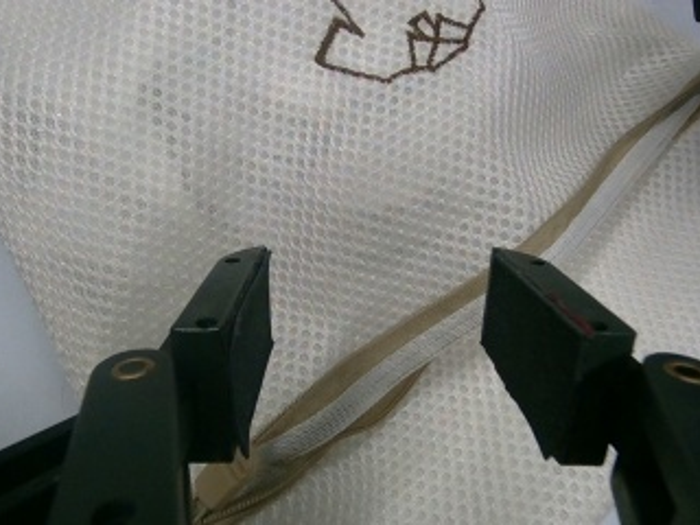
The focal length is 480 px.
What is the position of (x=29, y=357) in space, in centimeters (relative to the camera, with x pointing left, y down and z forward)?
(10.5, 3.1, 15.0)

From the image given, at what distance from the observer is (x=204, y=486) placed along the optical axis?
0.11 meters

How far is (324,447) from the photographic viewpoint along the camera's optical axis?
0.13m

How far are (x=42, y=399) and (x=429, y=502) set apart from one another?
0.12 m

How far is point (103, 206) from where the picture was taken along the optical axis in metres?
0.13

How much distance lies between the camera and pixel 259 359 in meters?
0.09

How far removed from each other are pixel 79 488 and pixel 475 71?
14.8 cm

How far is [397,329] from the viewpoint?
0.14 meters

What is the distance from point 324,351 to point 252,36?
0.09m

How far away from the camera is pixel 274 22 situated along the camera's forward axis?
0.14m

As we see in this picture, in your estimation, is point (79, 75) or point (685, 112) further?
point (685, 112)

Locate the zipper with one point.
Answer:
[482, 313]

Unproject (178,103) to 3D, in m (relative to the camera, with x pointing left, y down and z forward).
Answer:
(0.050, -0.046, 0.136)

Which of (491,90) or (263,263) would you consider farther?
(491,90)

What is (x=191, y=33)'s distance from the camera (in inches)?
5.34

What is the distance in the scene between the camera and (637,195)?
0.18 metres
